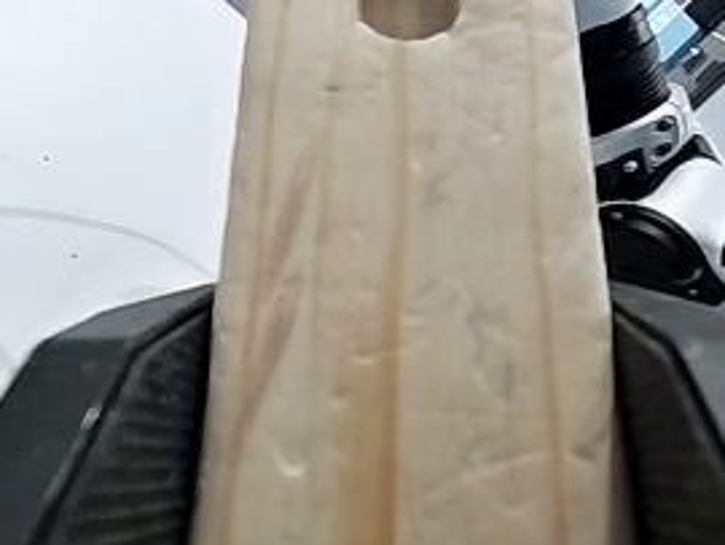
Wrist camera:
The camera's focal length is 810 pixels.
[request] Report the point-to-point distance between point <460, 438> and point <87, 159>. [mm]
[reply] 330
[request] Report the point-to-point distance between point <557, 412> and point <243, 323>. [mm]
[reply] 31
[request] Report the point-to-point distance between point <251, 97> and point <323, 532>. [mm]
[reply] 47
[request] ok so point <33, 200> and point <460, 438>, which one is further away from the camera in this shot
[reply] point <33, 200>
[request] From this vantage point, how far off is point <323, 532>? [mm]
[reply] 72
